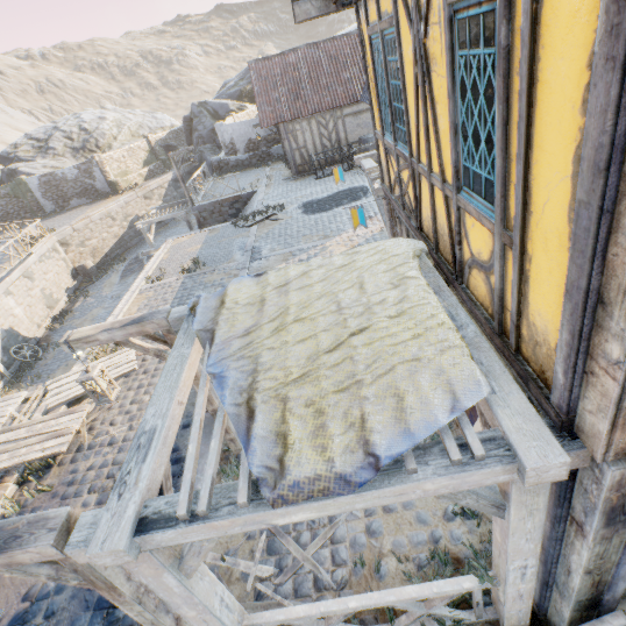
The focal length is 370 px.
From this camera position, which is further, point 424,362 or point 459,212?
point 459,212

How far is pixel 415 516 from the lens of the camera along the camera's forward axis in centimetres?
506

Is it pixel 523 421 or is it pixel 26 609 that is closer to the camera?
pixel 523 421

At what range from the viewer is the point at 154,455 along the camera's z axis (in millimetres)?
2982

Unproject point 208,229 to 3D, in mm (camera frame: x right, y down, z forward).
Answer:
(-4809, -3875, 17071)

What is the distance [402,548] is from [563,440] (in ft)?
10.8

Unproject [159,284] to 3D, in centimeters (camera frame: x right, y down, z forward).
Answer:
(-547, -105, 1332)

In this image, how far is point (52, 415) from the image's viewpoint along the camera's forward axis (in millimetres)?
8274

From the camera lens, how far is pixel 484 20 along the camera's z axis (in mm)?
2063

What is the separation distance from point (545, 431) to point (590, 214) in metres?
1.40

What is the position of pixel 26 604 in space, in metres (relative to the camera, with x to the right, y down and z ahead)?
(-4.00, 4.05, 5.46)

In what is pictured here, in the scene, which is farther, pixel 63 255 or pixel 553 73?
pixel 63 255

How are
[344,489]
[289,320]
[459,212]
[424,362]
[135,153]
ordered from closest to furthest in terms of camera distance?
[344,489], [424,362], [459,212], [289,320], [135,153]

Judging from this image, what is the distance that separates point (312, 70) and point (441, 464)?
22.2m

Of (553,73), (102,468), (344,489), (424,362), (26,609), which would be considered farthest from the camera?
(102,468)

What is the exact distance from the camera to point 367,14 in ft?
15.6

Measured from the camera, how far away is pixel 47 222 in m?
27.9

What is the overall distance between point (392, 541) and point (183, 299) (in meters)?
9.32

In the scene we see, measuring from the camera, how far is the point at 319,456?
2.51 metres

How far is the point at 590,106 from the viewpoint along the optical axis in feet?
4.68

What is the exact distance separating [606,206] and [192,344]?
370 centimetres

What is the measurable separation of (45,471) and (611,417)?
898cm

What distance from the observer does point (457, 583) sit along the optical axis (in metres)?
3.61
